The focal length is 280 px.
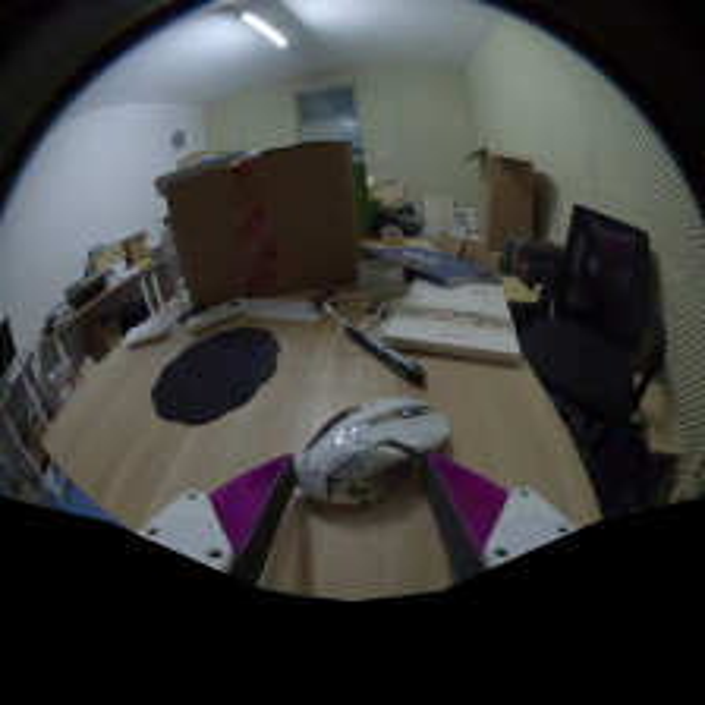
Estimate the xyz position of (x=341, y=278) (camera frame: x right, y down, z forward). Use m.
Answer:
(-0.024, -0.155, 0.569)

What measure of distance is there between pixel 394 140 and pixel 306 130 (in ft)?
3.983

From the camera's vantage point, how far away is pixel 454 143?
2.672 metres

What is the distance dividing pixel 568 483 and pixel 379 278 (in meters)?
0.434

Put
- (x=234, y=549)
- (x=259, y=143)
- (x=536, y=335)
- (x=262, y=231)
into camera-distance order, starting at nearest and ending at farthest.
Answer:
(x=234, y=549), (x=262, y=231), (x=536, y=335), (x=259, y=143)

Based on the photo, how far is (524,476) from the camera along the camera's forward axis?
169 millimetres

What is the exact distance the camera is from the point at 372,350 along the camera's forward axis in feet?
1.098

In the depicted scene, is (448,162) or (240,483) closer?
(240,483)

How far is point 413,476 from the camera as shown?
19.2 centimetres

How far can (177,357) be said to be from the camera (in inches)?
15.41

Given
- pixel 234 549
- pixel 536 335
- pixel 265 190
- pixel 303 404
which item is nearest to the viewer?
pixel 234 549

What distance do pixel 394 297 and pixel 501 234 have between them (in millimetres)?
1769

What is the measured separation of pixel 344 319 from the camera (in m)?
0.432

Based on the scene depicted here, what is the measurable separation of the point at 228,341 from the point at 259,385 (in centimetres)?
15.0

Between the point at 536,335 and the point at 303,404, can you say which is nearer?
the point at 303,404

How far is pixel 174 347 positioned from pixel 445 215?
11.262ft

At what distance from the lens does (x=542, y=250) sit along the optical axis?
1.257 m

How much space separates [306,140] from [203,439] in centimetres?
403.7

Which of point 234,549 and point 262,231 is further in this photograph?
point 262,231

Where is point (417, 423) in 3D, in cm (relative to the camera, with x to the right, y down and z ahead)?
(4.6, 5.1, 18.8)

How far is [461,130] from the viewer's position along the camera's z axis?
254.3 centimetres

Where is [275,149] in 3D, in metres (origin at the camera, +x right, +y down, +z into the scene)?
(-0.150, -0.392, 0.408)

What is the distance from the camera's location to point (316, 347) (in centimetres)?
36.9
